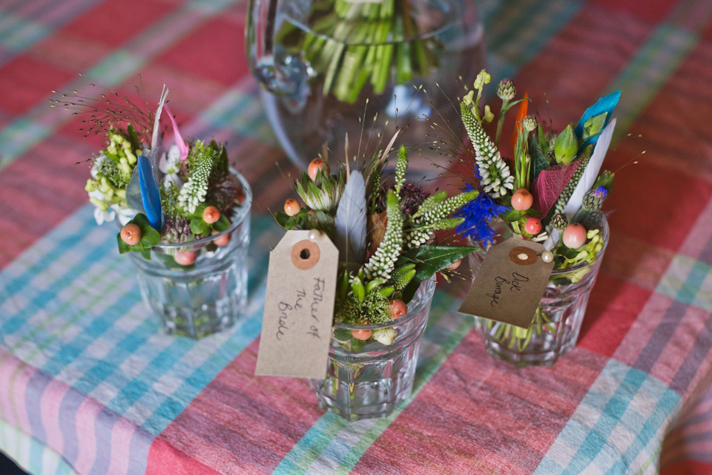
- What's the grasp width for the glass tumbler seen at column 199, row 280?
- 72 mm, roughly.
- Need depth of the flower bouquet in vase seen at column 537, row 224 from the camera.
- Around 582 mm.
- Tell me how wide the kraft paper tag seen at column 299, row 306 is.
- Best guess: 38 mm.
- Whats the length of the flower bouquet in vase seen at column 537, row 224
- That's around 166 mm.
- How long is the kraft paper tag seen at column 299, row 306 from one end to the other?
- About 80 mm, I think.
- How far apart, point to point, are the kraft paper tag seen at column 299, row 306 and the glass tumbler seen at column 199, row 280?
- The distance is about 135 mm.
- width of the flower bouquet in vase seen at column 537, row 224?
- 87 mm or so.
- Can you estimate how long the glass tumbler seen at column 199, row 280 is?
- Looks like 107 mm.
